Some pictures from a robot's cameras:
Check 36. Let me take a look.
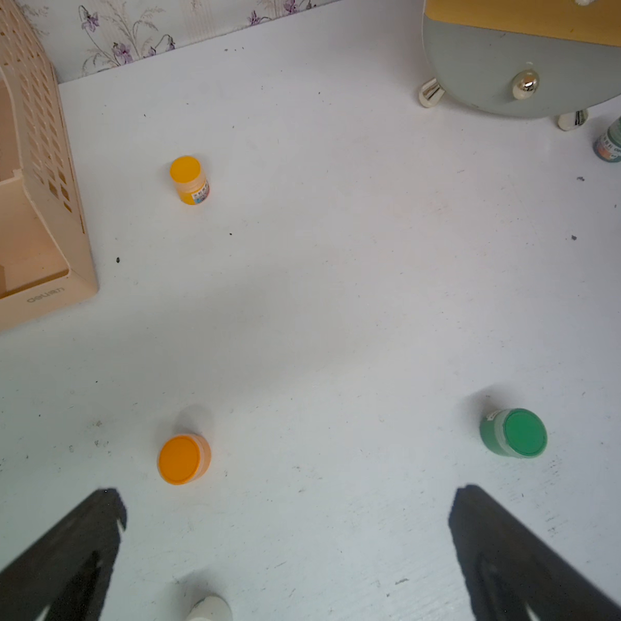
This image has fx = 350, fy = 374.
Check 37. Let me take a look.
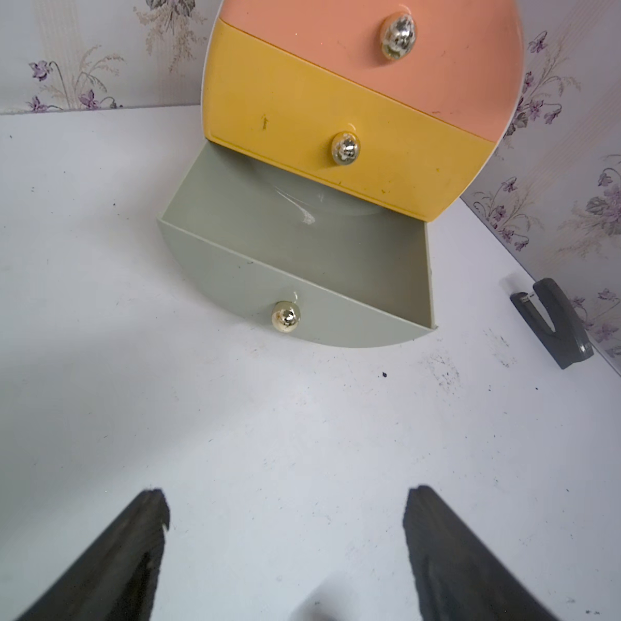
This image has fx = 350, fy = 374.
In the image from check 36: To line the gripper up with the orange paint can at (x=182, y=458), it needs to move 7.8 cm to the left.
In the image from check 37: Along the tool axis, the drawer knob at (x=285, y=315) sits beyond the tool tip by 17.3 cm.
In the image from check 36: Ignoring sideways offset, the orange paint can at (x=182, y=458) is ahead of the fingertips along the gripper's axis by 12.0 cm.
